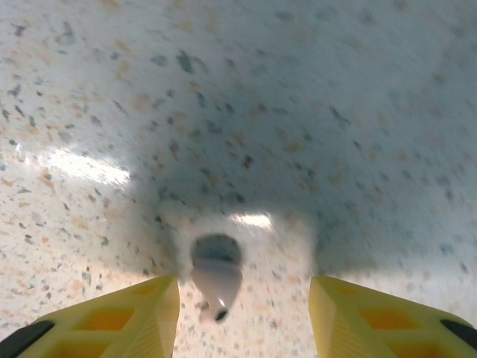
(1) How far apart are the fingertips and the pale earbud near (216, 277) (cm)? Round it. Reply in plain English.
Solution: About 1cm straight-line.
